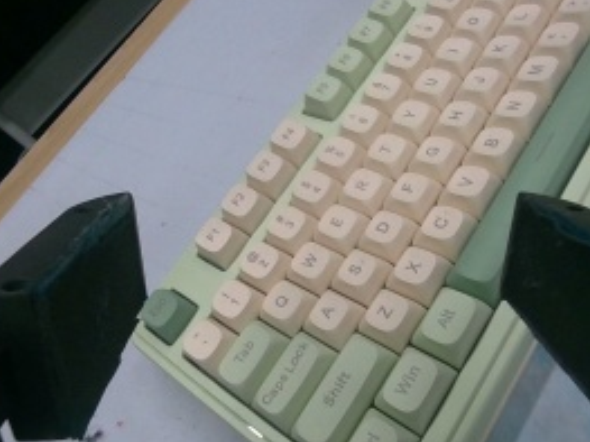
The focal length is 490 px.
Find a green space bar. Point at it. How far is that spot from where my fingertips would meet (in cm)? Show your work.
Where the fingertips would meet: pixel (320, 233), depth ≈ 10.8 cm
Green space bar: pixel (573, 115), depth ≈ 17.2 cm
Forward = object depth - fingertip depth = 17.2 - 10.8 = 6.4 cm
Right of the fingertips ≈ 9.3 cm
Down from the fingertips ≈ -4.5 cm
Distance = sqrt(forward^2 + right^2 + down^2) = sqrt(6.4^2 + 9.3^2 + (-4.5)^2) = 12.2 cm
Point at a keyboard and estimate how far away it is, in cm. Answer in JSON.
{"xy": [328, 324], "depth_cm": 17.0}
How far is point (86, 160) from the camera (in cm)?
36.8
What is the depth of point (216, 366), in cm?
18.3
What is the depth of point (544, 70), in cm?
18.6
